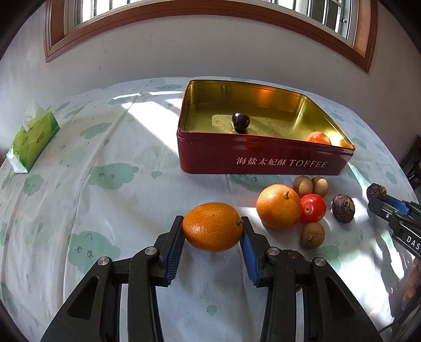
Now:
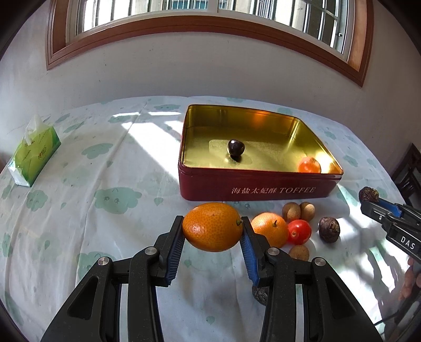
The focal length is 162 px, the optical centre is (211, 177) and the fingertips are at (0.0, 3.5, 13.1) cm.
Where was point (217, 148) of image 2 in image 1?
[221, 122]
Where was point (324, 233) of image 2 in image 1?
[338, 211]
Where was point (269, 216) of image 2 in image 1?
[280, 187]
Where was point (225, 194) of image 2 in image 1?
[230, 166]
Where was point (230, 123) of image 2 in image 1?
[234, 100]
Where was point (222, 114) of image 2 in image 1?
[226, 91]
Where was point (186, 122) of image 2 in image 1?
[187, 98]
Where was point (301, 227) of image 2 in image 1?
[315, 202]
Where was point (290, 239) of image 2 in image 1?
[303, 216]
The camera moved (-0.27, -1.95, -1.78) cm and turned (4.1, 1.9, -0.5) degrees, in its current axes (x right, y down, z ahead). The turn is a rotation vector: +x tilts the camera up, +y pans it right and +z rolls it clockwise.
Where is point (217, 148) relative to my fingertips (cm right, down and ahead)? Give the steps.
Same point in image 1: (221, 122)
Lens distortion: too large to triangulate
Depth by eye: about 26.6 cm
Right of the camera = (x - centre x) * depth / focal length = (217 - 211) * 26.6 / 162 = 1.0 cm
Down from the camera = (y - centre y) * depth / focal length = (148 - 177) * 26.6 / 162 = -4.8 cm
From the fingertips = (right, down, depth) - fingertips = (1.0, -4.8, 26.6) - (0.0, 3.5, 13.1) = (1.0, -8.3, 13.5) cm
If I closed now, would that point be between the fingertips? no
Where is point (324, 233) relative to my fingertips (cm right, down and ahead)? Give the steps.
Same point in image 1: (338, 211)
Lens distortion: too large to triangulate
Depth by eye: about 15.6 cm
Right of the camera: about 14.0 cm
Down from the camera: about 6.9 cm
From the fingertips = (right, down, depth) - fingertips = (14.0, 6.9, 15.6) - (0.0, 3.5, 13.1) = (14.0, 3.4, 2.5) cm
If I closed now, would that point be between the fingertips? no
